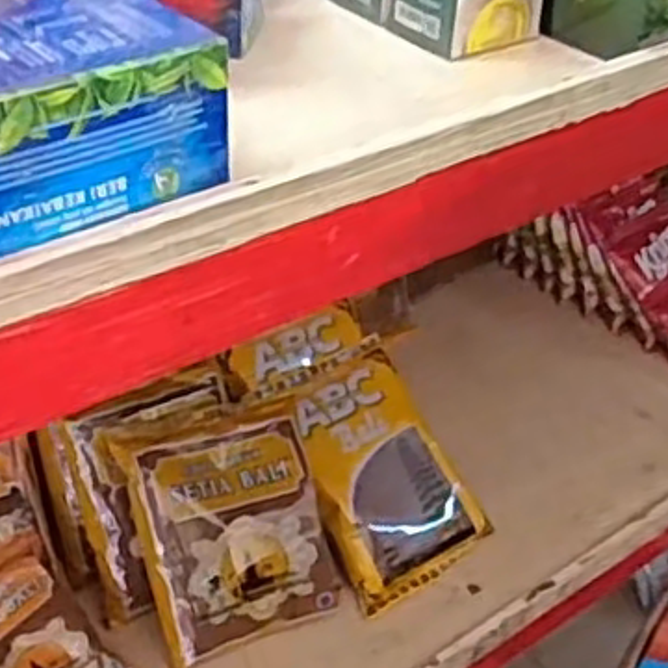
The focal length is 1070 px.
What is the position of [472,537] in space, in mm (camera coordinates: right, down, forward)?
(104, 154, 804)

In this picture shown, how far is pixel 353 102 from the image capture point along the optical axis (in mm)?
470

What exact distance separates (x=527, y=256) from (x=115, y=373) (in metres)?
0.78

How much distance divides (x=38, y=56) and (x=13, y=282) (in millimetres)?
74

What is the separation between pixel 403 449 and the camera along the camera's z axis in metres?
0.80

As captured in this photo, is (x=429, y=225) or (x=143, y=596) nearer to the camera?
(x=429, y=225)

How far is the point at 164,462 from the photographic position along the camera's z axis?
0.70m

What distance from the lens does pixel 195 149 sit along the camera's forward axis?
15.00 inches

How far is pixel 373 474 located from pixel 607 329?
14.96 inches

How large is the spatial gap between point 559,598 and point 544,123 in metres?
0.41

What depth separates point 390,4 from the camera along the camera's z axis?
54.7 centimetres

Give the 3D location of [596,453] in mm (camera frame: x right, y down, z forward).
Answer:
(221, 102, 909)

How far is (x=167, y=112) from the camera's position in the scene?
1.196 ft

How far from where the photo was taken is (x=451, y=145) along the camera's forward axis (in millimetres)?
451

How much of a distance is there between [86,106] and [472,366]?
2.216 ft

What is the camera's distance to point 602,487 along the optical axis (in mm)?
870

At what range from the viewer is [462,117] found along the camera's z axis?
1.472 ft

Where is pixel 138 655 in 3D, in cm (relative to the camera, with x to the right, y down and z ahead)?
(-13.5, 22.1, 71.8)

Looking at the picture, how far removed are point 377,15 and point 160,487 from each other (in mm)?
326
